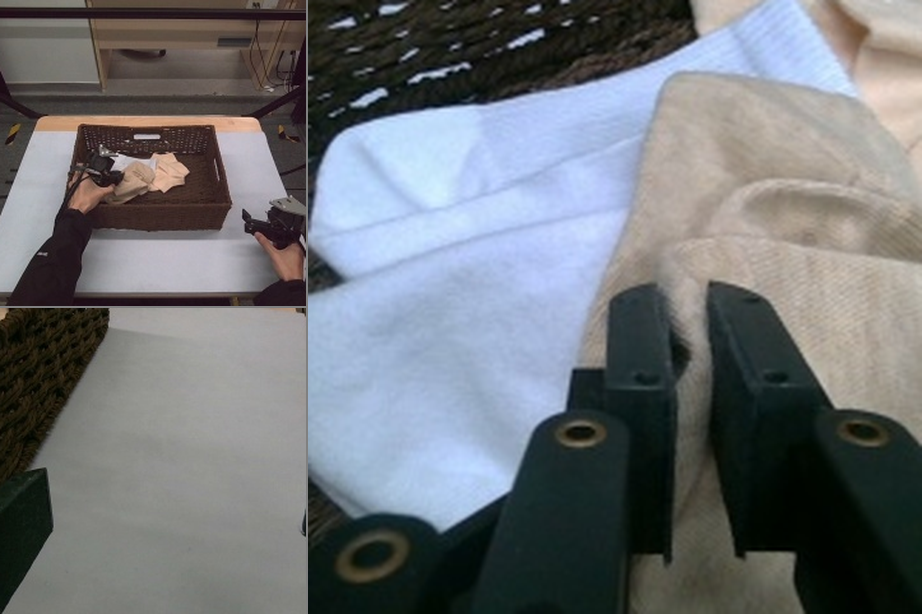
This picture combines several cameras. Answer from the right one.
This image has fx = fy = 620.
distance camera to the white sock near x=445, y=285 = 0.135 m.
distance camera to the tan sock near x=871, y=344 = 0.100 m.
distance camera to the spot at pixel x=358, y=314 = 0.135 m.
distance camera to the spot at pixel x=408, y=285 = 0.137 m.
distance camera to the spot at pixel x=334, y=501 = 0.130 m.
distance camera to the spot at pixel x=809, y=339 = 0.100 m.
